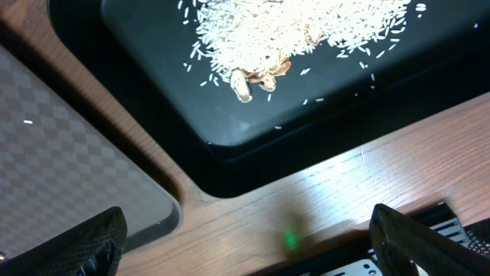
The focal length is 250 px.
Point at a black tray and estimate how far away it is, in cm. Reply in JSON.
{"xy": [229, 146], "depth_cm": 23.5}
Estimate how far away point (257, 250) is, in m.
0.332
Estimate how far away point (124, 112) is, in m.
0.219
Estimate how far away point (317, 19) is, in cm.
17.0
